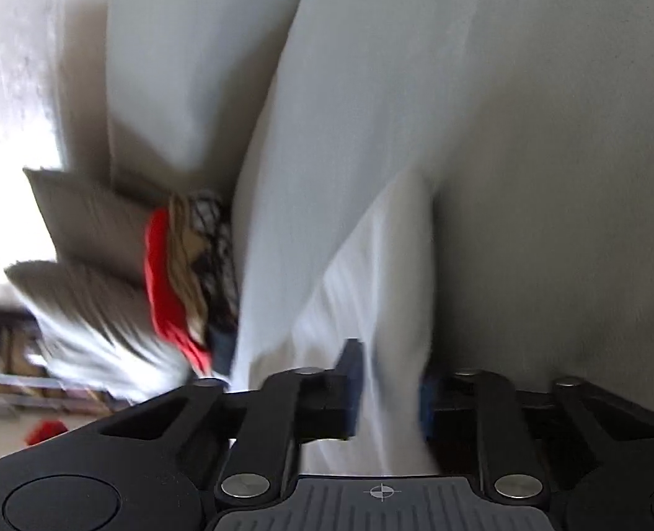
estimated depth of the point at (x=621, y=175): 10 cm
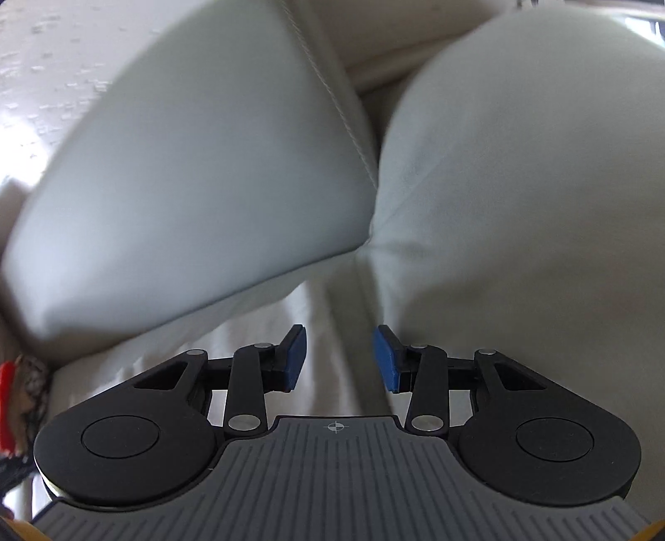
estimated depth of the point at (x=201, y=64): 17 cm
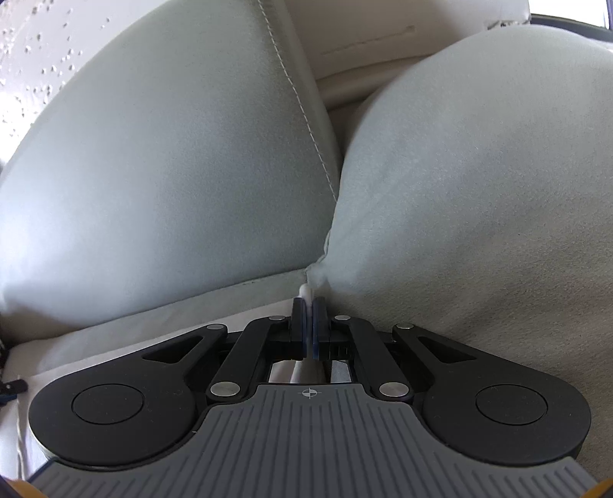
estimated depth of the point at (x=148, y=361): 6 cm
